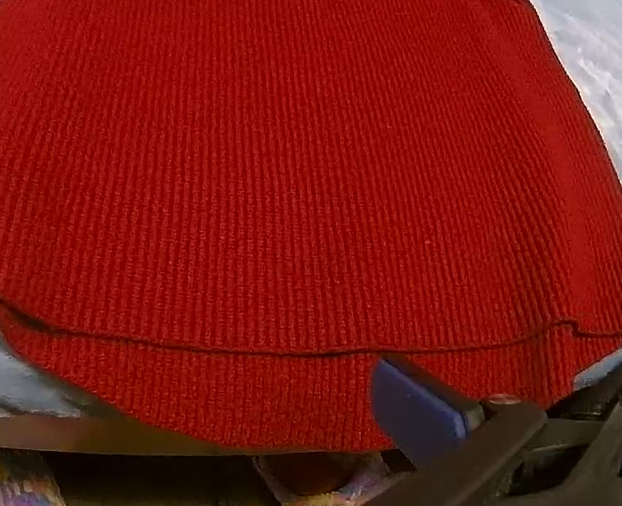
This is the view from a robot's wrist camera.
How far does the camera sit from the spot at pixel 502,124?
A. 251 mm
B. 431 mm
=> B.
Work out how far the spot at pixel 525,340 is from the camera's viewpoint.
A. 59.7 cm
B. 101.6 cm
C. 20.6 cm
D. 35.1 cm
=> D.
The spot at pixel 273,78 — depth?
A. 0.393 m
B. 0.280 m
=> A.
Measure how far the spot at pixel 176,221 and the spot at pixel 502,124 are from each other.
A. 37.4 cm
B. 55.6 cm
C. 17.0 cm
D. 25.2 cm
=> D.
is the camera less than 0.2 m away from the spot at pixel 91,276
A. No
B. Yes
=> A.
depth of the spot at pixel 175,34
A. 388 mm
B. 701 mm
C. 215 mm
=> A.
